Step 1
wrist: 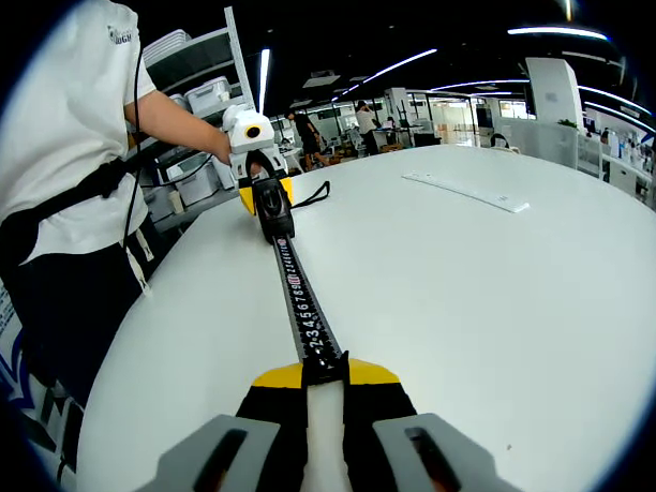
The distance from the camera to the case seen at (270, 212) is 29.1 cm.
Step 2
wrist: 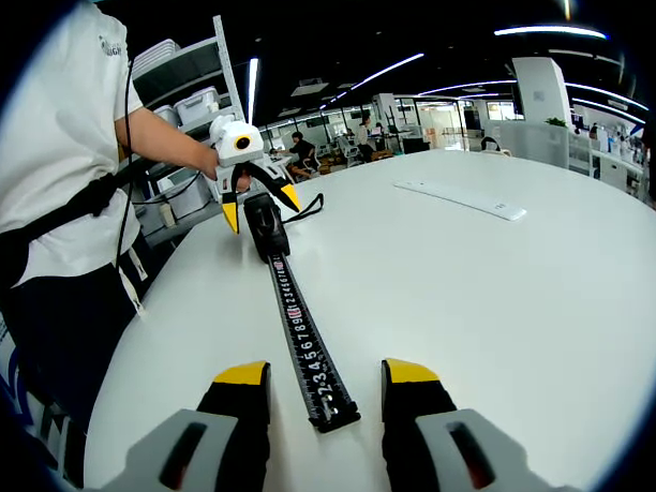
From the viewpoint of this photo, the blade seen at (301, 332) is 15.8 cm away.
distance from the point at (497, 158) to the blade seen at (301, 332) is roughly 87.2 cm
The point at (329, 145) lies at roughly 535.5 cm from the camera.
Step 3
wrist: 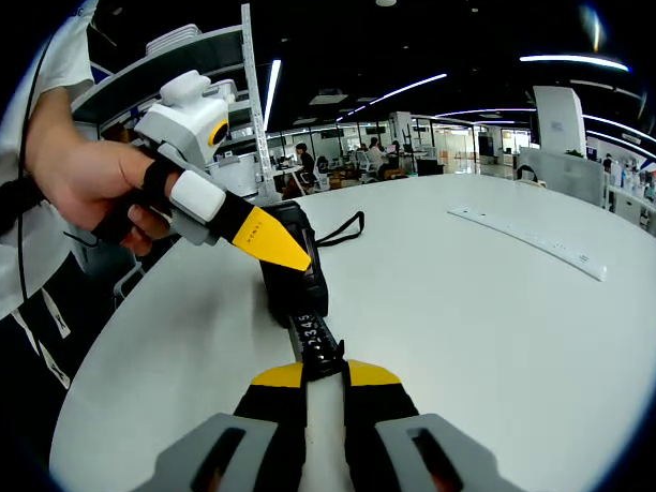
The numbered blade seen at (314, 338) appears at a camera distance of 12.9 cm.
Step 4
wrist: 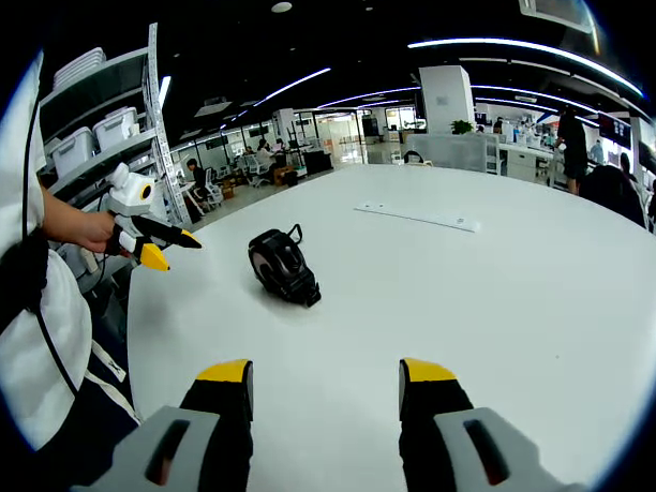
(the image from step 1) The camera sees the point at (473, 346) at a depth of 10.8 cm.
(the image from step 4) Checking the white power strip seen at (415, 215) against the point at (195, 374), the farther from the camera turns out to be the white power strip seen at (415, 215).
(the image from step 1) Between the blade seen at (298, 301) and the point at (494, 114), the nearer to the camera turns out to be the blade seen at (298, 301).
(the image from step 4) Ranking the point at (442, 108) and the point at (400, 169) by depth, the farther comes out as the point at (442, 108).
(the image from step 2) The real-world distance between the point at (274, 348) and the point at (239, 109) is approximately 128.0 cm.
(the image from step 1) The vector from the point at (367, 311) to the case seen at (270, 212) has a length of 19.1 cm.
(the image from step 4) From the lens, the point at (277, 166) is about 469.5 cm away.
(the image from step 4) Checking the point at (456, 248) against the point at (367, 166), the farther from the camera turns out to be the point at (367, 166).
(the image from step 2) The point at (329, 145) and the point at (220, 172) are 558.7 cm apart.
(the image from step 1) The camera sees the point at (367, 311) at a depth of 16.1 cm.
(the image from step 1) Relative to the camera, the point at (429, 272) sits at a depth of 18.1 cm.
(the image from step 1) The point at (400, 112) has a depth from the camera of 481.3 cm.
